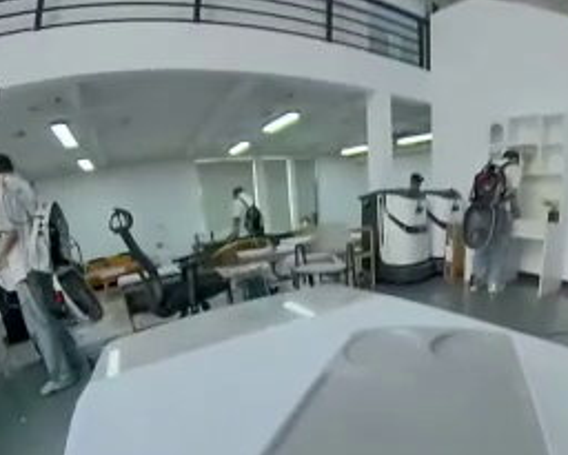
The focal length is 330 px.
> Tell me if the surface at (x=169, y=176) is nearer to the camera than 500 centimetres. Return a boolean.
false
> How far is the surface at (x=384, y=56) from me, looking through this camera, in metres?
roughly 4.255 metres
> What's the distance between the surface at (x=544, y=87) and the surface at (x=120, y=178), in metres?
roughly 6.584 metres
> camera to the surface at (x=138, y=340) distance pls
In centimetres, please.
roughly 77.4 centimetres
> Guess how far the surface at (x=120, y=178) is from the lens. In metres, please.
roughly 6.511 metres
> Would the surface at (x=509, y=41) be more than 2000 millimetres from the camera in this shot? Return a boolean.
true
